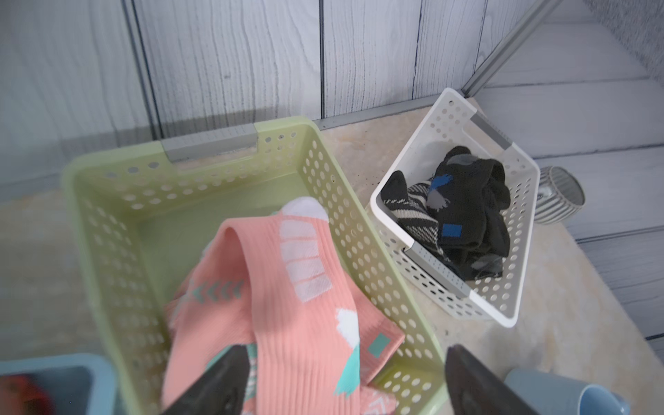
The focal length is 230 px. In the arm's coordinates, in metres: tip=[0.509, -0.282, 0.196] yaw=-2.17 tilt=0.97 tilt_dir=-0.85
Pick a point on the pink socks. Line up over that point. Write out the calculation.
Pink socks: pixel (287, 287)
Where the gripper would land: (299, 347)
Error right in the image ≈ -0.014 m
Error up in the image ≈ 0.038 m
Image right, in the arm's axes = (cos(yaw), sin(yaw)) = (cos(-2.17), sin(-2.17)) = (-0.564, -0.826)
Image up, in the arm's axes = (-sin(yaw), cos(yaw)) = (0.826, -0.564)
Move = error right × image right + error up × image up = -0.014 × (-0.564, -0.826) + 0.038 × (0.826, -0.564) = (0.039, -0.010) m
Goal = tip + move = (0.509, -0.282) + (0.039, -0.010) = (0.548, -0.292) m
Distance to move = √(0.039² + (-0.010)²) = 0.040 m
Lined up to begin with (within 0.02 m)? 0.040 ≥ 0.02, so no
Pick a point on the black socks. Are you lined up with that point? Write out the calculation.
Black socks: pixel (466, 215)
Where the gripper would land: (299, 347)
Error right in the image ≈ 0.196 m
Error up in the image ≈ 0.133 m
Image right, in the arm's axes = (cos(yaw), sin(yaw)) = (cos(-2.17), sin(-2.17)) = (-0.564, -0.826)
Image up, in the arm's axes = (-sin(yaw), cos(yaw)) = (0.826, -0.564)
Move = error right × image right + error up × image up = 0.196 × (-0.564, -0.826) + 0.133 × (0.826, -0.564) = (-0.001, -0.237) m
Goal = tip + move = (0.509, -0.282) + (-0.001, -0.237) = (0.508, -0.519) m
Distance to move = √((-0.001)² + (-0.237)²) = 0.237 m
Lined up (within 0.02 m)? 0.237 ≥ 0.02, so no
